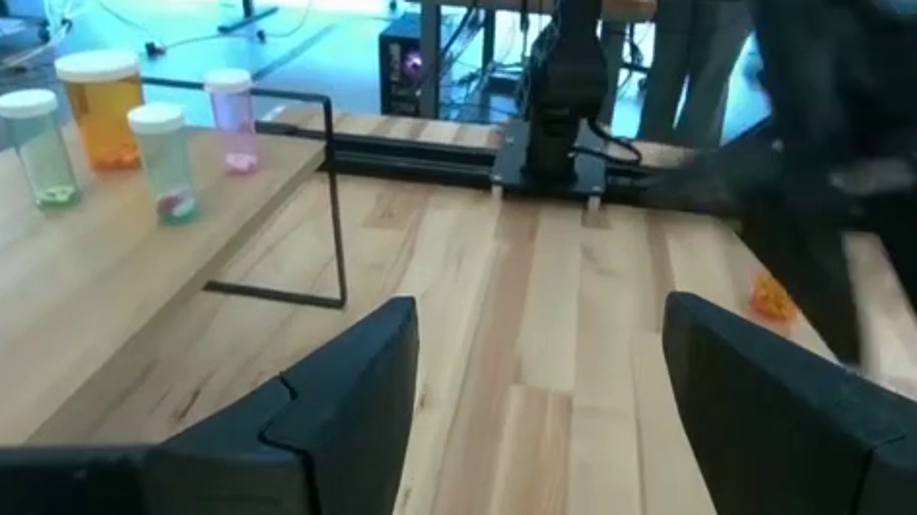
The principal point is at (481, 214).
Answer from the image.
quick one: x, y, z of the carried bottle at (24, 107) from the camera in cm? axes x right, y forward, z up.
(-24.0, 32.7, 5.6)
